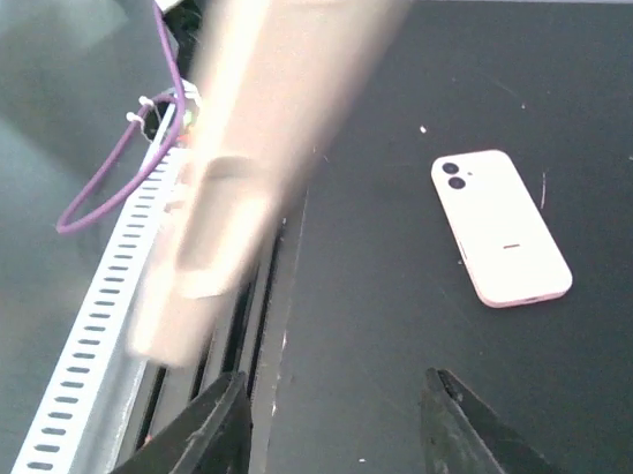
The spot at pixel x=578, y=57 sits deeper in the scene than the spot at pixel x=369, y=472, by 8.6 inches.
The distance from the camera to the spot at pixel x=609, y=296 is 13.7 inches.
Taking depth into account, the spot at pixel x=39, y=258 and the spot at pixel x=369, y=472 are 12.9 inches apart.
